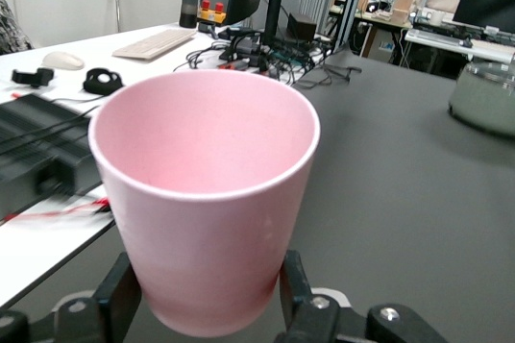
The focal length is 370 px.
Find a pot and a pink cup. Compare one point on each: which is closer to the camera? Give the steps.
Pot: pixel (494, 97), depth ≈ 95.5 cm
Pink cup: pixel (204, 152), depth ≈ 16.0 cm
Comparison: 16.0 < 95.5
Closer to the camera: pink cup
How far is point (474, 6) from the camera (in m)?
2.594
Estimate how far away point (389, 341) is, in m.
0.096
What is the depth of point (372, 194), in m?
0.646
